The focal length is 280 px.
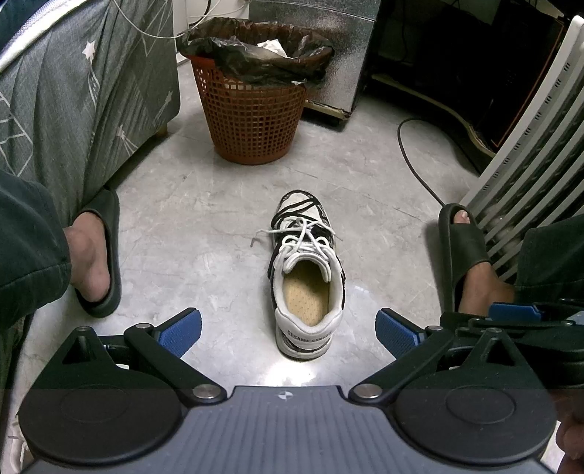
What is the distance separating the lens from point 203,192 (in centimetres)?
53.0

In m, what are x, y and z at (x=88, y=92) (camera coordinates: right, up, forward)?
(-0.307, 0.222, 0.288)

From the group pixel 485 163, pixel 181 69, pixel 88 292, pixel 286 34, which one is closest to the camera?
pixel 88 292

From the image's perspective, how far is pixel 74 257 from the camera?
29.1cm

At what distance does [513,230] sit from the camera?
1.289 ft

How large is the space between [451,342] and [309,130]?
670mm

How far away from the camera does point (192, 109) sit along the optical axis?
68.4 centimetres

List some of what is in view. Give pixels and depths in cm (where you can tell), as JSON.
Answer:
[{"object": "white laces", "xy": [303, 236]}, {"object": "floor", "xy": [188, 218], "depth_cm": 49.3}, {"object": "orange basket", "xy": [253, 114], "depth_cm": 45.6}, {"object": "shoe", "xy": [308, 277], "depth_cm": 43.4}, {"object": "grey bed cover", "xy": [70, 100]}]

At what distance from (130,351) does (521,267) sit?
42.8 centimetres

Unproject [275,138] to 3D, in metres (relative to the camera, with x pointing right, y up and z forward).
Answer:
(-0.032, 0.198, 0.529)

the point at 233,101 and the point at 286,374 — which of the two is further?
the point at 233,101

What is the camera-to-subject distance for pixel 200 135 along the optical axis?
0.623 metres

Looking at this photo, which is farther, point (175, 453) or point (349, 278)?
point (349, 278)

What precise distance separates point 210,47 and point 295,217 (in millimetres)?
296

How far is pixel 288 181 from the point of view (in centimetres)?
56.9

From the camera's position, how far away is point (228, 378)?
356 millimetres

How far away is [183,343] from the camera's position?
11.7 cm

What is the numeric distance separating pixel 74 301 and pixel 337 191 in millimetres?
567
